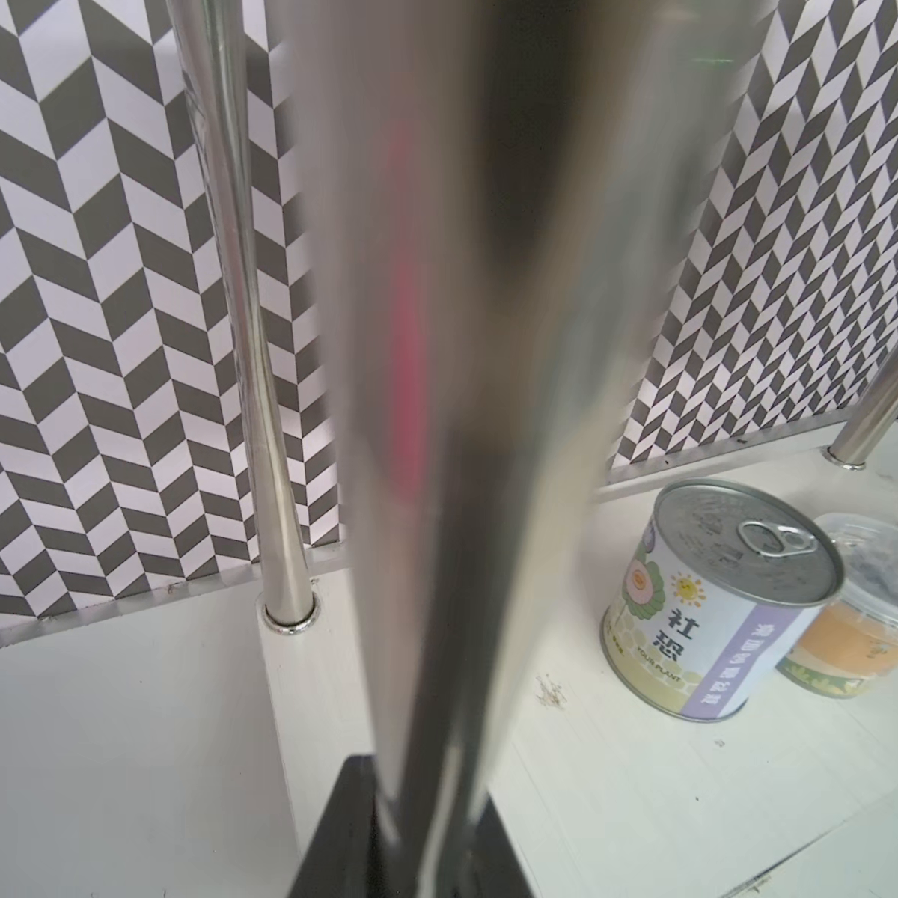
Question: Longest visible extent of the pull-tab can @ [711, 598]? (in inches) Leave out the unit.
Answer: 4.3

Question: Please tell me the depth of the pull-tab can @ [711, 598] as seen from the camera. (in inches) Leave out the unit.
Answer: 8.0

